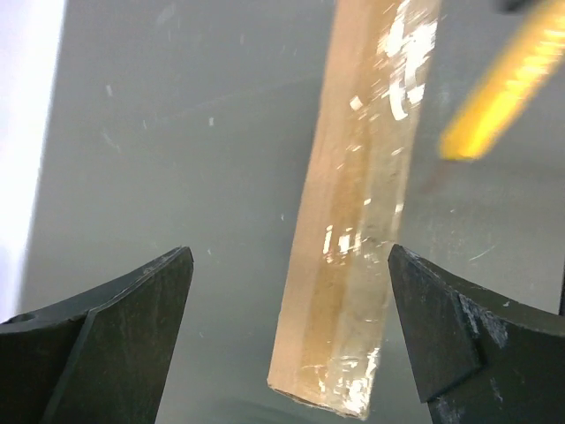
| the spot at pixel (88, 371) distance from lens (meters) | 0.08 |
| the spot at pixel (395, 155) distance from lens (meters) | 0.20 |
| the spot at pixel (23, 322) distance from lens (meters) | 0.07 |
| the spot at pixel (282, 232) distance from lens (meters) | 0.41 |
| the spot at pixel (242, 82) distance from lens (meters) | 0.44 |
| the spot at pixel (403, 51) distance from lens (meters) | 0.20 |
